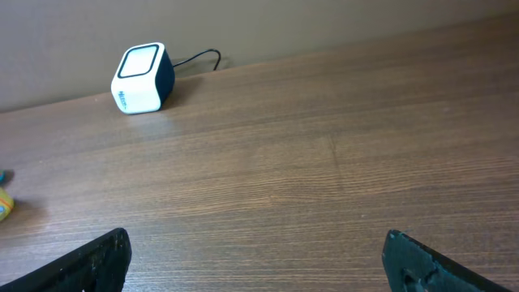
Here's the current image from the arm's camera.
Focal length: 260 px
I'm curious how wide the white barcode scanner is. Tell me briefly. I'd say 4.5 inches.
Let me know the depth of the white barcode scanner. Tell me briefly. Estimated at 17.9 inches.
